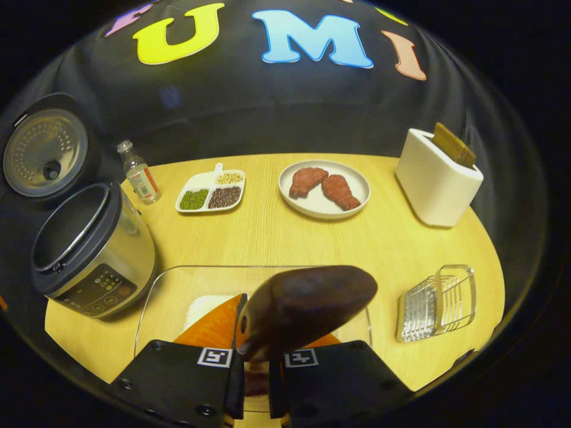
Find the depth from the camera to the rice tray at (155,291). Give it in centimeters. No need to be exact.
About 23 cm from the camera.
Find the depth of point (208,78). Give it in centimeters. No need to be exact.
About 41 cm from the camera.
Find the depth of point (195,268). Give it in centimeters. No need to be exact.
About 28 cm from the camera.
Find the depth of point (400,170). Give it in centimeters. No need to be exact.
About 44 cm from the camera.
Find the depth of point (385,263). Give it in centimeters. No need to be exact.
About 29 cm from the camera.
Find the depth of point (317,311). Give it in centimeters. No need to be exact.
About 4 cm from the camera.
